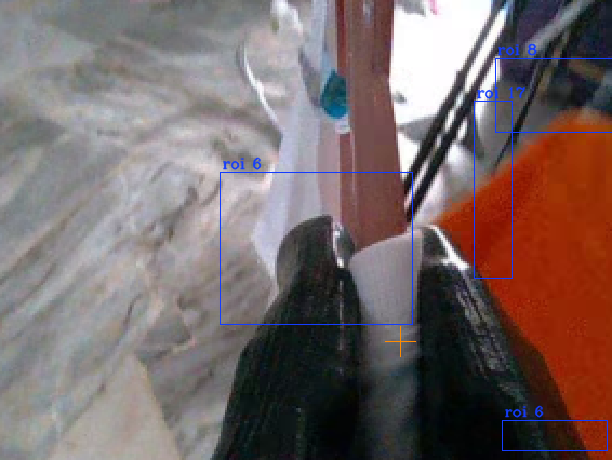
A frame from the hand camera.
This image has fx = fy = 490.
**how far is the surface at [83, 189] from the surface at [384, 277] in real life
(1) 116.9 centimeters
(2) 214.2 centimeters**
1

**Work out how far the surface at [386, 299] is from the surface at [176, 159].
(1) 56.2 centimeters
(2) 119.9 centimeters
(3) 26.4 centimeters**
2

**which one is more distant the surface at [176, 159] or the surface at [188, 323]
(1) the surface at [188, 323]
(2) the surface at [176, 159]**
2

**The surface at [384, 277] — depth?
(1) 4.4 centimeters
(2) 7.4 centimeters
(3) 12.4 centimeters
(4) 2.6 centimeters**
2

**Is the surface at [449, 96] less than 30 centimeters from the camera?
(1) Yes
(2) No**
2

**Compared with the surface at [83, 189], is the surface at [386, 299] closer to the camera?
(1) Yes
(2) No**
1

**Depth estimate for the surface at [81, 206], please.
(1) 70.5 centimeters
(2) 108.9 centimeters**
2

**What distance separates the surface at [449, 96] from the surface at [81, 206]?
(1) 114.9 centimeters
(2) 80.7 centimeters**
2

